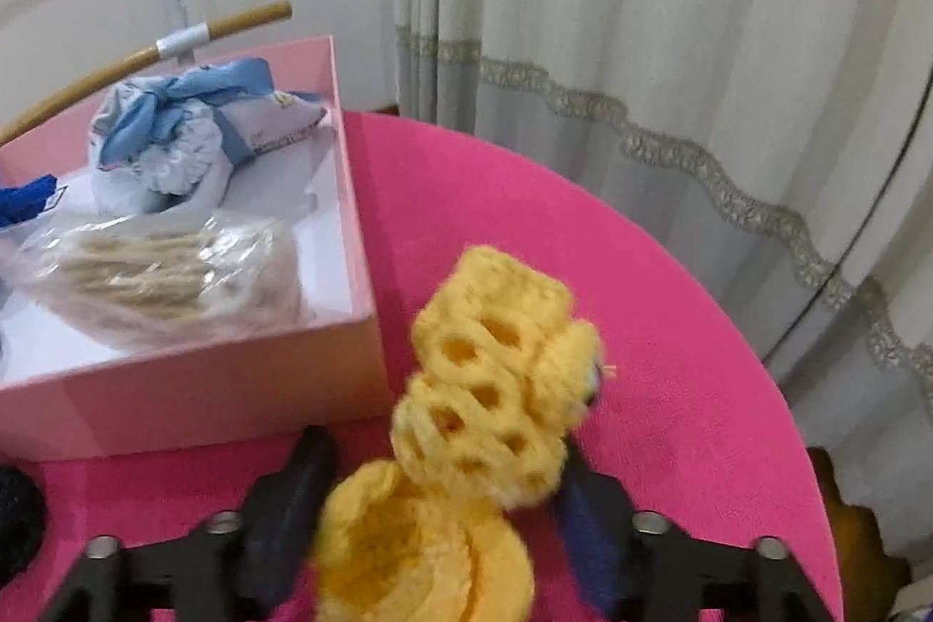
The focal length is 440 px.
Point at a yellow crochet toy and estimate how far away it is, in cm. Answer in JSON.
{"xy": [501, 386], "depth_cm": 7.9}
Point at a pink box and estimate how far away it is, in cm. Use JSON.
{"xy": [322, 371], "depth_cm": 9.2}
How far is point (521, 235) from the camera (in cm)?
16.2
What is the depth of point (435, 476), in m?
0.083
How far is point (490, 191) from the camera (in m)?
0.179
